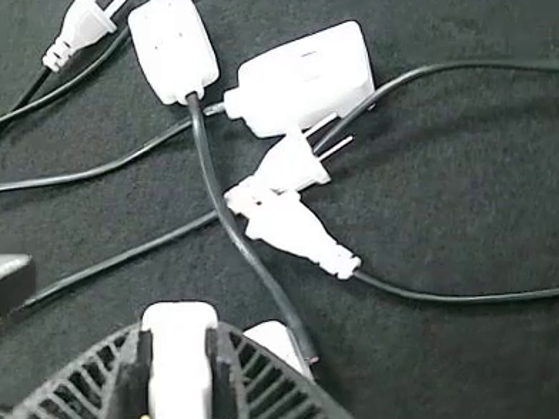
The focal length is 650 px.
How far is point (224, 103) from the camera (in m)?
0.270
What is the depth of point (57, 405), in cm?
10.4
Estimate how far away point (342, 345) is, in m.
0.220
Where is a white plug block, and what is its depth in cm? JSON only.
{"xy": [176, 52], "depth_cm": 27.3}
